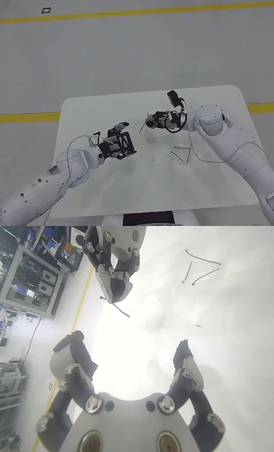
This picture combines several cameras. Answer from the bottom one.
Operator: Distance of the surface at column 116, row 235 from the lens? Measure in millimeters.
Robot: 118
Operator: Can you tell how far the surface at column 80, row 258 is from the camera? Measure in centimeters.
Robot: 234.7
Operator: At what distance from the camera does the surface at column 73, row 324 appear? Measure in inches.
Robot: 77.6
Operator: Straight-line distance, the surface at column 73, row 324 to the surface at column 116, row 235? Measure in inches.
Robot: 86.8
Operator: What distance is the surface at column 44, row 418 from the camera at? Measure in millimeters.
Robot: 63
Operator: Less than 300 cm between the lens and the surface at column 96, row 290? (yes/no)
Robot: Yes.
